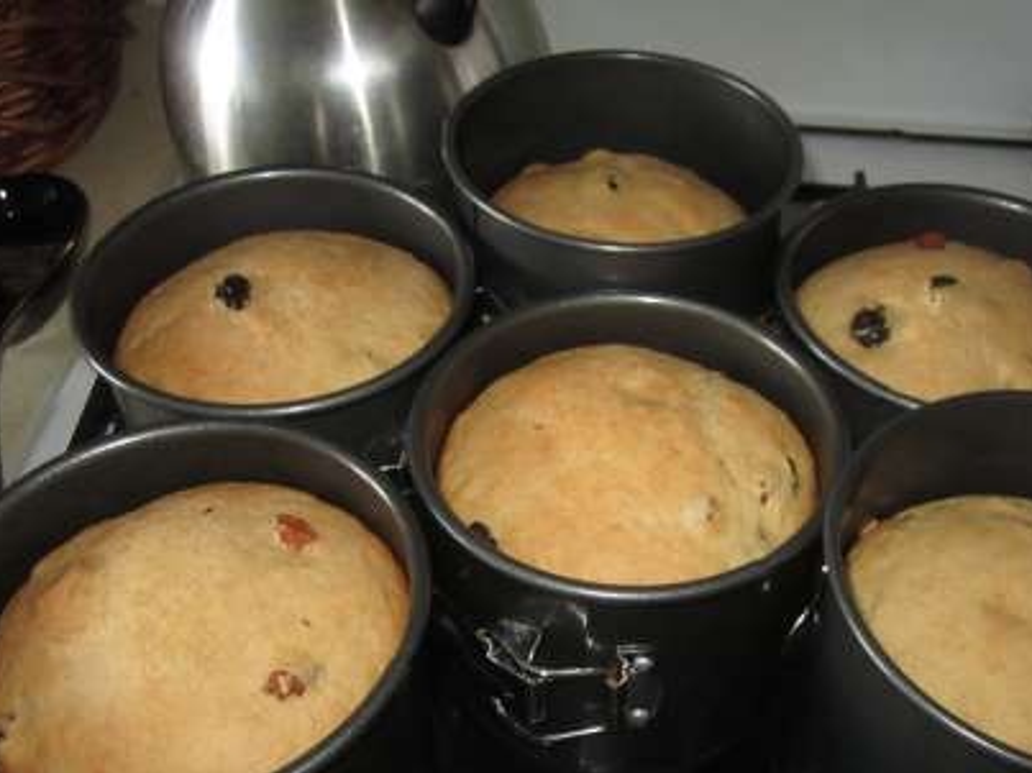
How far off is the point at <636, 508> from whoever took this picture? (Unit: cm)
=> 43.1
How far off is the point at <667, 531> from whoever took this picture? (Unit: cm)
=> 42.8
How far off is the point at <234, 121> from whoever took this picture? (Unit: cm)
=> 52.1
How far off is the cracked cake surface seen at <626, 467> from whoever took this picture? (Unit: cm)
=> 43.9
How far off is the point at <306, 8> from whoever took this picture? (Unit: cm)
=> 50.7
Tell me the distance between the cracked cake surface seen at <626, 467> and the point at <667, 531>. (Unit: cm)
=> 2.1
